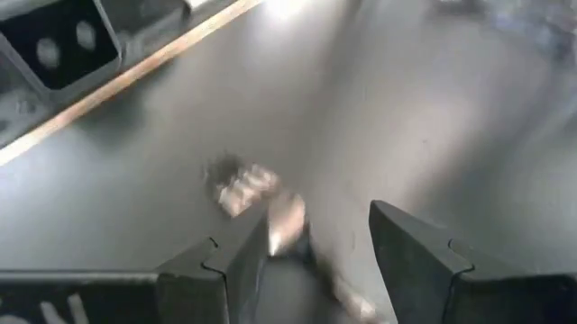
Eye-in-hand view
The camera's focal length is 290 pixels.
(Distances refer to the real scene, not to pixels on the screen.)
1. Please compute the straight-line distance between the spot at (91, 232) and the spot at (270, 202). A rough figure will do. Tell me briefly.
Straight-line distance, the spot at (91, 232) to the spot at (270, 202): 8cm.
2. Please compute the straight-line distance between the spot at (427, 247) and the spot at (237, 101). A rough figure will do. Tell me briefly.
Straight-line distance, the spot at (427, 247) to the spot at (237, 101): 14cm.
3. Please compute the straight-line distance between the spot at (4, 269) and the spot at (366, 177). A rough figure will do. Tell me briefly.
Straight-line distance, the spot at (4, 269) to the spot at (366, 177): 16cm.
